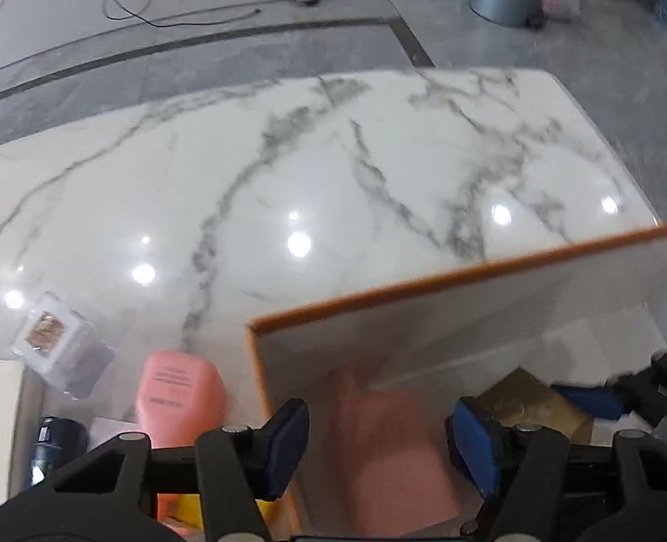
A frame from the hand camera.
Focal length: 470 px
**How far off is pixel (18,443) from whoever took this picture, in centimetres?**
23.8 centimetres

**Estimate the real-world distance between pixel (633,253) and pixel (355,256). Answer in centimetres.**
19.4 centimetres

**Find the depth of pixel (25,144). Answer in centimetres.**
43.1 centimetres

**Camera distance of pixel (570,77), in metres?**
1.252 metres

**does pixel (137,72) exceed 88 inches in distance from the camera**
No

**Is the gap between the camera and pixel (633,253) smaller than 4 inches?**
No

